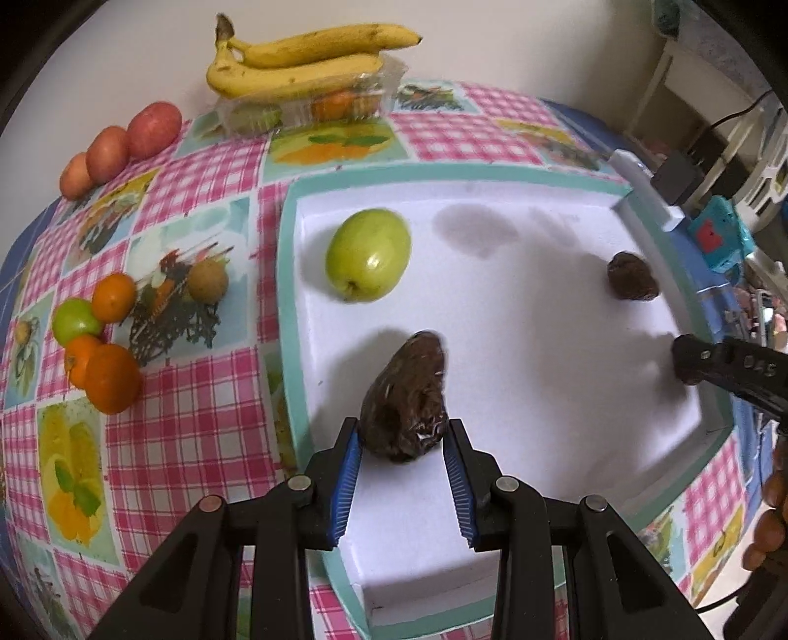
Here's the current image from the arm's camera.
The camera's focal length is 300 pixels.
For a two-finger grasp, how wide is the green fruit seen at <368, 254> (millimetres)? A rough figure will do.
38
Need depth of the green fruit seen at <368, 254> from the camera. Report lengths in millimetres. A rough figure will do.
125
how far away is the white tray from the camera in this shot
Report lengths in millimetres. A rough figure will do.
147
